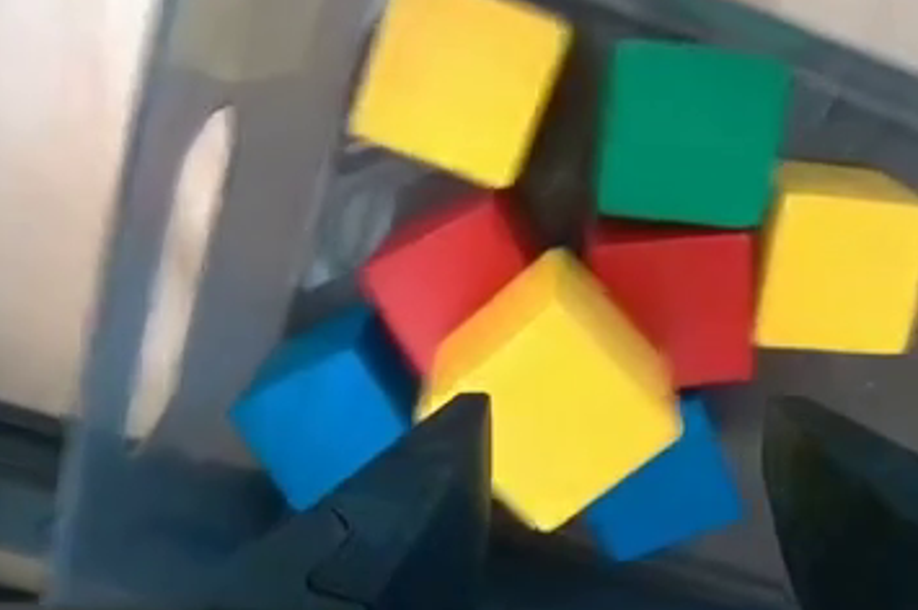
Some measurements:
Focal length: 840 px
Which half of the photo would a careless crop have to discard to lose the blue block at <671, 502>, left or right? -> right
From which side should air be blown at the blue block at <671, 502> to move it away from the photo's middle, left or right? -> left
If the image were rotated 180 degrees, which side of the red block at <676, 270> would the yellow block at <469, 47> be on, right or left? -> right
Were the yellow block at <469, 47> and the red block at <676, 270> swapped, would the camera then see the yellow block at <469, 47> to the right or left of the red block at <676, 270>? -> right
